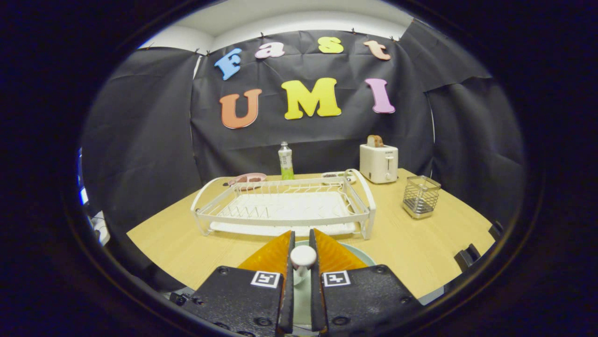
The white toaster @ 379,163 sits 56.9 cm from the camera.
In terms of distance to the camera, between the dish rack @ 285,206 and the wooden table @ 411,243 the larger belongs to the dish rack.
The dish rack @ 285,206 lies at a distance from the green bottle @ 286,161 of about 27.2 cm.
For the green bottle @ 286,161 versus point 217,170, closer to the camera is the green bottle @ 286,161.
